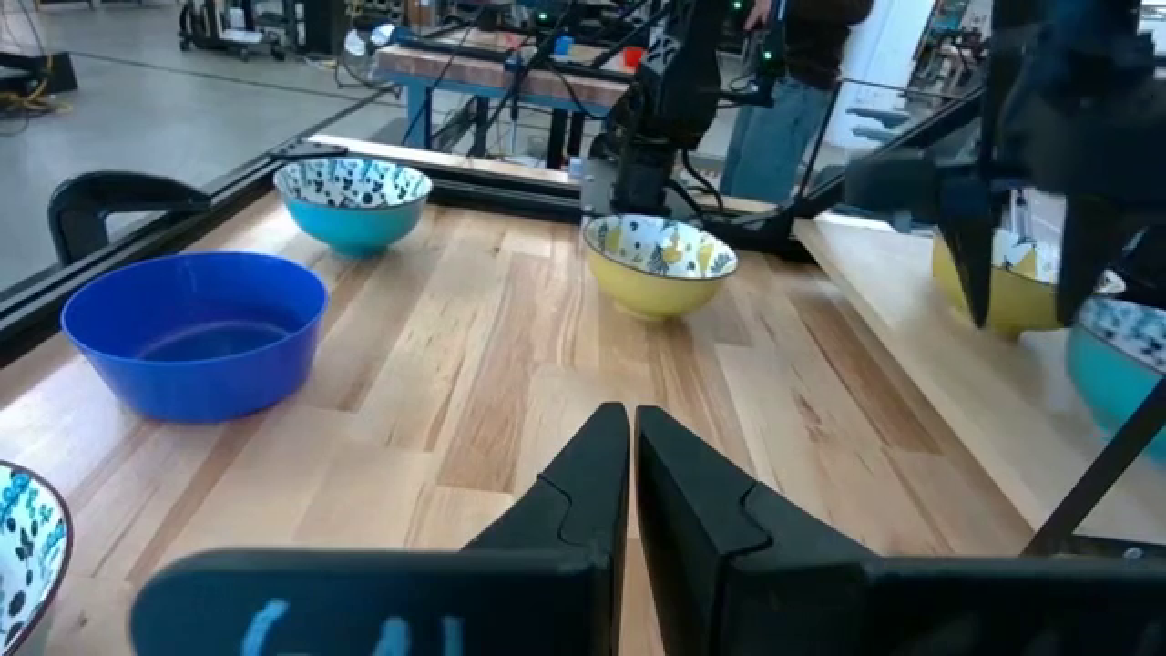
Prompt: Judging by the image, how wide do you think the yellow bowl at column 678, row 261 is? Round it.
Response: The breadth of the yellow bowl at column 678, row 261 is about 0.11 m.

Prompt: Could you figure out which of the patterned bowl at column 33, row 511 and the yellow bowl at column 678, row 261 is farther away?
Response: Of the pair the patterned bowl at column 33, row 511 and the yellow bowl at column 678, row 261, the one farther out is the yellow bowl.

